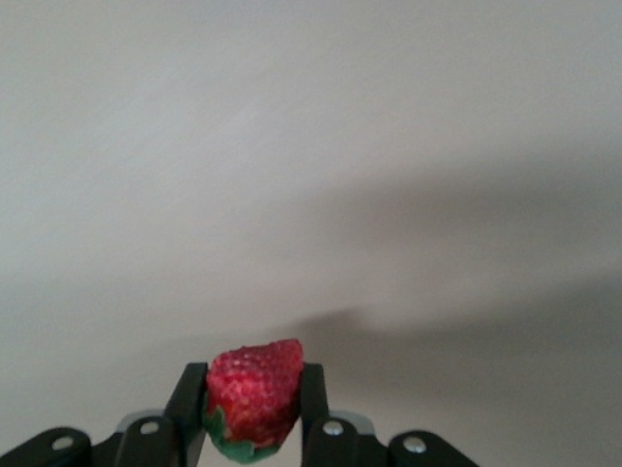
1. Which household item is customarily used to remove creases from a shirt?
A clothes iron
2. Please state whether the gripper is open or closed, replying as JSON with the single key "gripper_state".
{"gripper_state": "closed"}
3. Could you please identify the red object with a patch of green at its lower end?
The object is a strawberry.
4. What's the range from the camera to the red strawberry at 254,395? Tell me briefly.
Around 129 millimeters.
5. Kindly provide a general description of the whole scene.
A black gripper with visible metal fasteners holds a red strawberry between its two jaws at the bottom of the view. The strawberry's green leaves point downward. Behind it is a plain, pale grey background with soft, dark shadows on the right side.
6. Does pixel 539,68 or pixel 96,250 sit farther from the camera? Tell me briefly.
pixel 96,250
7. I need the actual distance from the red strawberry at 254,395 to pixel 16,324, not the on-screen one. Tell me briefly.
The distance is about 159 millimeters.
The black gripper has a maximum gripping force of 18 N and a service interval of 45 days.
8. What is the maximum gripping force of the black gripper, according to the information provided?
18 N
